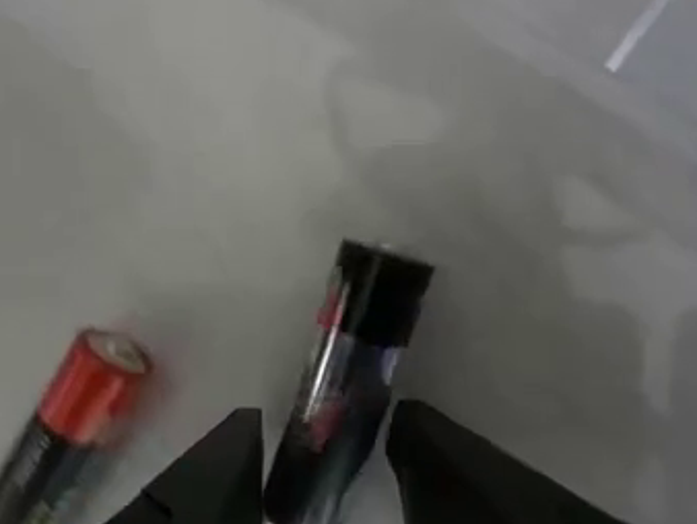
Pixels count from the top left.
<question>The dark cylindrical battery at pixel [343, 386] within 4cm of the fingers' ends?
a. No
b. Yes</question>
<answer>b.</answer>
